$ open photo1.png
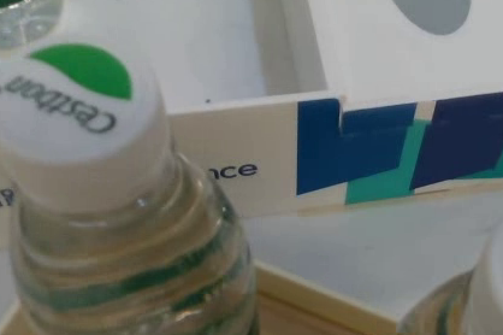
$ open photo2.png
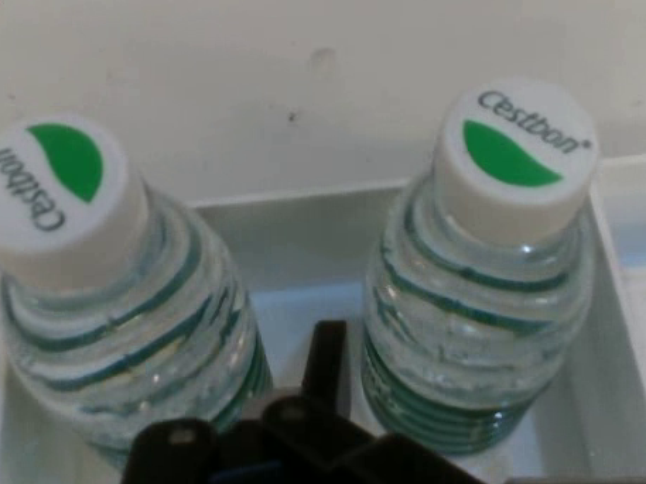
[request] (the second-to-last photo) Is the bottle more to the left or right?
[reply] left
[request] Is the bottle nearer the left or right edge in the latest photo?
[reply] right
